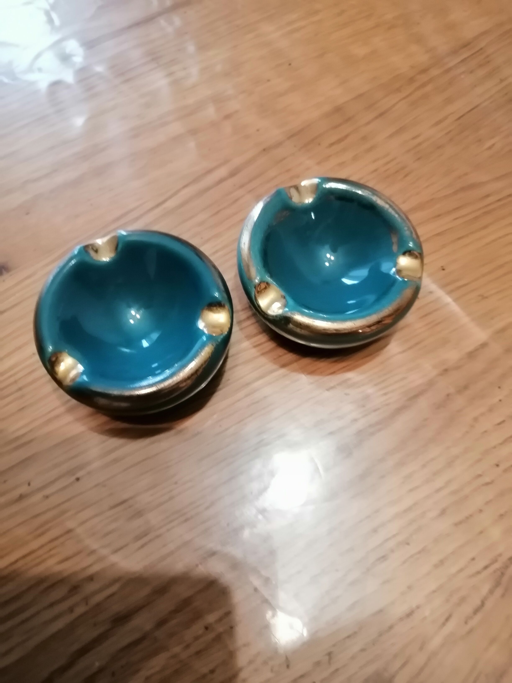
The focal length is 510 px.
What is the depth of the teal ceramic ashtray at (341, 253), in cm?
25.6
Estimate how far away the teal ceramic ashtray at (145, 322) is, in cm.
24.0
